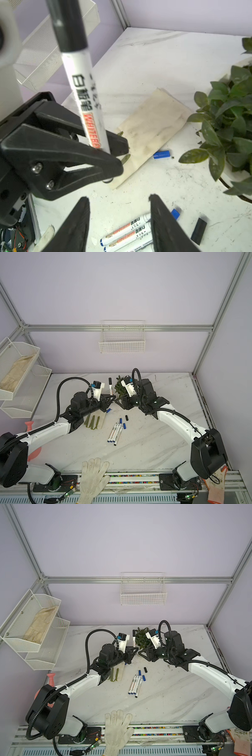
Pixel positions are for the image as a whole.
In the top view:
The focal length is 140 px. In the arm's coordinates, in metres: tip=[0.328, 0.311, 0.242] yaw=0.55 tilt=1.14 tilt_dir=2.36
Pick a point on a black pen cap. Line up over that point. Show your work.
Black pen cap: at (69, 23)
Going straight down, the gripper lands at: (172, 218)
Error right in the picture: about 0.021 m, ignoring height (the point only appears left of the landing spot because of the viewpoint)
Error up in the picture: about 0.051 m
Picture right, in the arm's axes = (cos(yaw), sin(yaw)) = (cos(0.55), sin(0.55)) = (0.853, 0.523)
Picture up, in the arm's axes = (-sin(yaw), cos(yaw)) = (-0.523, 0.853)
Move = error right * picture right + error up * picture up = 0.021 * (0.853, 0.523) + 0.051 * (-0.523, 0.853) = (-0.009, 0.054) m
Target = tip + move = (0.328, 0.311) + (-0.009, 0.054) = (0.319, 0.365) m
Distance to move = sqrt((-0.009)^2 + 0.054^2) = 0.055 m
Lined up before the move (within 0.02 m)? 0.055 >= 0.02, so no
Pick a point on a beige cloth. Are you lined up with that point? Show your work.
Beige cloth: at (151, 122)
Going straight down, the gripper lands at: (172, 218)
Error right in the picture: about -0.004 m
Error up in the picture: about 0.190 m
Picture right, in the arm's axes = (cos(yaw), sin(yaw)) = (cos(0.55), sin(0.55)) = (0.853, 0.523)
Picture up, in the arm's axes = (-sin(yaw), cos(yaw)) = (-0.523, 0.853)
Move = error right * picture right + error up * picture up = -0.004 * (0.853, 0.523) + 0.190 * (-0.523, 0.853) = (-0.103, 0.160) m
Target = tip + move = (0.328, 0.311) + (-0.103, 0.160) = (0.225, 0.471) m
Distance to move = sqrt((-0.103)^2 + 0.160^2) = 0.190 m
Lined up (within 0.02 m)? 0.190 >= 0.02, so no
